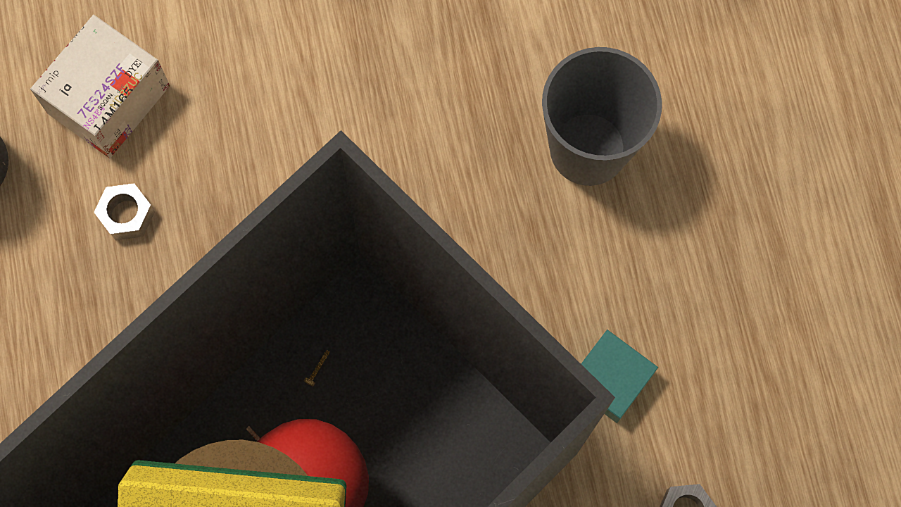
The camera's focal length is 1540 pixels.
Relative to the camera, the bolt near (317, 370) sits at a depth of 99cm.
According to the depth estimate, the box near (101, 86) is 100cm from the camera.
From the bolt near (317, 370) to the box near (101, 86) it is 23cm.
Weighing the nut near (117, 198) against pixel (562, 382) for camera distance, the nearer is pixel (562, 382).
